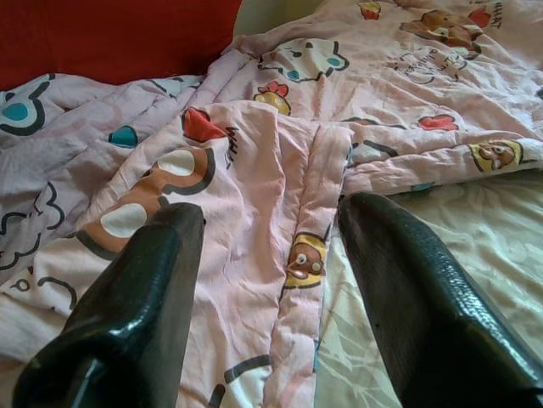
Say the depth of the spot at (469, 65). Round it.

Approximately 0.68 m.

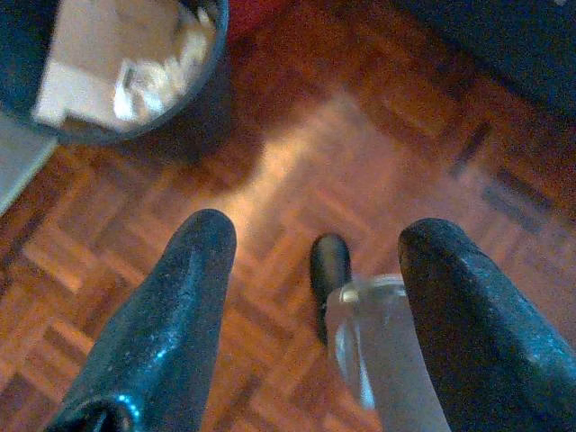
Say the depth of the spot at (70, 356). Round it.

Approximately 0.63 m.

